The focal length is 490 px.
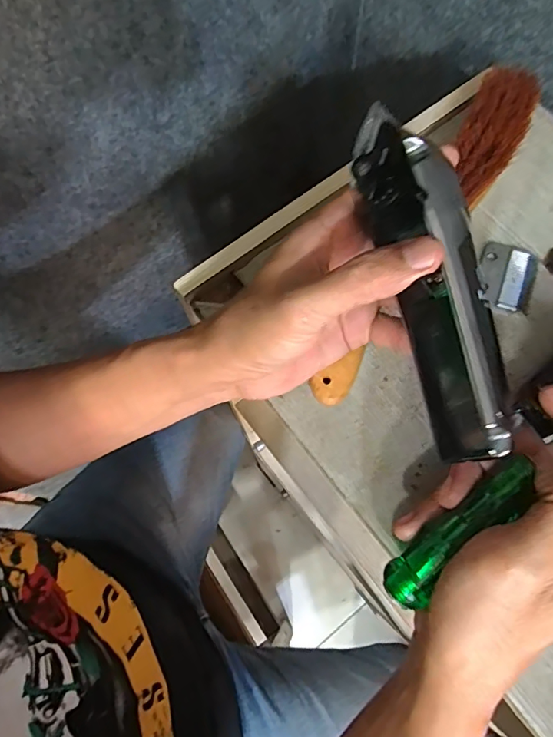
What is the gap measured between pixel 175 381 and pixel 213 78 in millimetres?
390

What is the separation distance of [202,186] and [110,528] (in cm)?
43.6

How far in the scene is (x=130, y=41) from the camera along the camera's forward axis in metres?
0.42

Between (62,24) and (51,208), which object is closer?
(62,24)

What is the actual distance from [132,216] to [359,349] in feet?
1.30

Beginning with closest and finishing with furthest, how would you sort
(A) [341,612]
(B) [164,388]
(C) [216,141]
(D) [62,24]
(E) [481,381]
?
1. (E) [481,381]
2. (B) [164,388]
3. (D) [62,24]
4. (C) [216,141]
5. (A) [341,612]

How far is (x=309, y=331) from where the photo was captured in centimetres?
23.0

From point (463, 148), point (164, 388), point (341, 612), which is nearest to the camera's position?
point (164, 388)

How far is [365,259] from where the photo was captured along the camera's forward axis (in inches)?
8.41

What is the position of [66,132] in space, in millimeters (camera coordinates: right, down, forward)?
(-192, -216, 450)

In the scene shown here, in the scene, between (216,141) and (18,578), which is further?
(216,141)

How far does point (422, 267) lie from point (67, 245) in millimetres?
468

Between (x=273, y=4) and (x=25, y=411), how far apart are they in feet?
1.51

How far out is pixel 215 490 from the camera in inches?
26.13

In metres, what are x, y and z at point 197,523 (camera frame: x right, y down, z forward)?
(-0.100, 0.195, 0.621)

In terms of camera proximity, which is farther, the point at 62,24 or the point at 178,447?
the point at 178,447

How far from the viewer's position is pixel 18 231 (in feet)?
1.64

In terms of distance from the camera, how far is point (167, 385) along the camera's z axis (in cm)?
28.9

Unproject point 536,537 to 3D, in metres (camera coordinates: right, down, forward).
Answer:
(0.102, 0.066, 0.193)

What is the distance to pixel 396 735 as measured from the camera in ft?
0.78

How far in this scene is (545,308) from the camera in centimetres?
32.4

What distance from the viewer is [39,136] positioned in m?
0.44

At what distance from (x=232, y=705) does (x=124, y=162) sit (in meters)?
0.59
